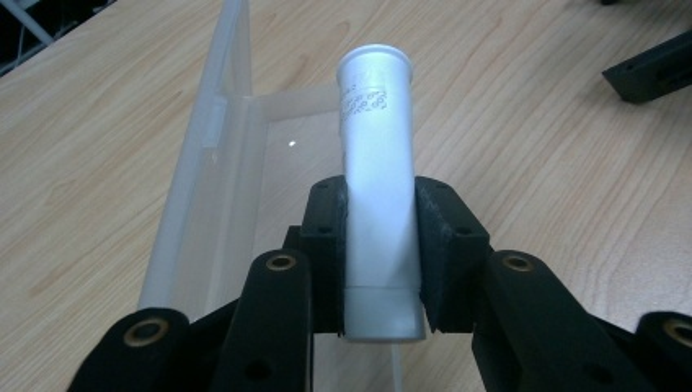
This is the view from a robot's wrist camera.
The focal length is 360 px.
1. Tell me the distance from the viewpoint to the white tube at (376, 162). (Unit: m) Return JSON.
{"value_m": 0.101}
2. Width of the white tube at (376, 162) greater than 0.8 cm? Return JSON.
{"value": true}
